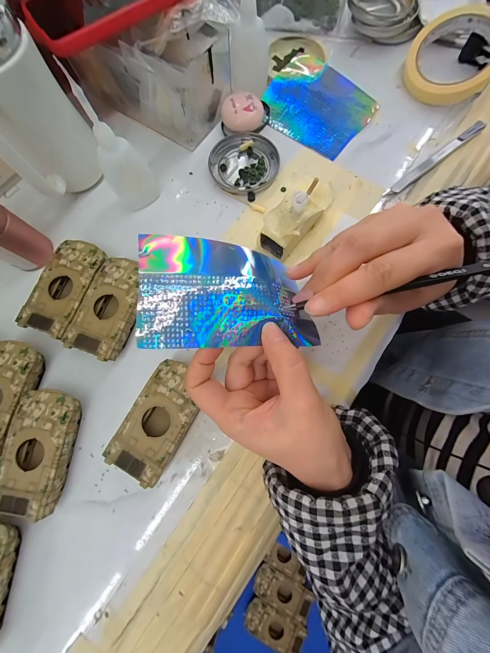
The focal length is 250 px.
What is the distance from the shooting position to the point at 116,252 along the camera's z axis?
0.904ft

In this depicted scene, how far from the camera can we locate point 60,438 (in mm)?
213

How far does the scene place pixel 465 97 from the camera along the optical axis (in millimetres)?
295

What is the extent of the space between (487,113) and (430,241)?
317 mm

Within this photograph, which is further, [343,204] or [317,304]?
[343,204]

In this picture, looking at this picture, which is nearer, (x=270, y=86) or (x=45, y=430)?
(x=45, y=430)

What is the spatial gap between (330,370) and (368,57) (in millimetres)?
415

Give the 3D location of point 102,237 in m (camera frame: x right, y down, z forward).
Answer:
(-0.157, -0.098, 0.281)

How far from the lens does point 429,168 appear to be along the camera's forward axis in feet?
0.926

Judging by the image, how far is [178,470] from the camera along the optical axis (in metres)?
0.227

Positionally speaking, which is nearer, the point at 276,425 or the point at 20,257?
the point at 276,425

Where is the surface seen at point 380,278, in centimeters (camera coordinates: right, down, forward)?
(7.5, -2.7, 14.0)

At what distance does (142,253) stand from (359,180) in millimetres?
256

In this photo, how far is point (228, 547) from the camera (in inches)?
8.12

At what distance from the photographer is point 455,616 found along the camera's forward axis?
0.129 m

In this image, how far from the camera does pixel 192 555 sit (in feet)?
0.681

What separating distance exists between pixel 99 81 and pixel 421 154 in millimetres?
383

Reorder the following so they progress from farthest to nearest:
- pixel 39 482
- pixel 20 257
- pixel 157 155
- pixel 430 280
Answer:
pixel 157 155 > pixel 20 257 > pixel 39 482 > pixel 430 280

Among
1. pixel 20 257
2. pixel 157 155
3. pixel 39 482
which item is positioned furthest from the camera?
pixel 157 155

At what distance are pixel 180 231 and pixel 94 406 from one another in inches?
7.92

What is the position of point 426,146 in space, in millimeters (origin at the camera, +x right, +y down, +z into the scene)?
(211, -209, 294)

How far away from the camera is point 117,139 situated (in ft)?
0.756

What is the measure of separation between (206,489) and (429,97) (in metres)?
0.494
